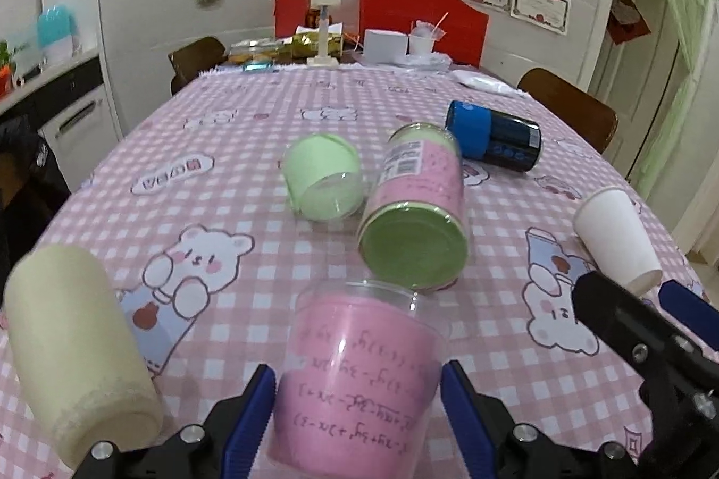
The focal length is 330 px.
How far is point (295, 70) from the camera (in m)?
0.59
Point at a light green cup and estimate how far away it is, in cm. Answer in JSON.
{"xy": [322, 170], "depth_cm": 21.8}
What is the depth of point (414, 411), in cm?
10.5
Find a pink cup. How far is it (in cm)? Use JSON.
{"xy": [367, 346], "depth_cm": 10.6}
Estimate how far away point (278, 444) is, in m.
0.10
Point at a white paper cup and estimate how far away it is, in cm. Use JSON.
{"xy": [609, 226], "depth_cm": 21.9}
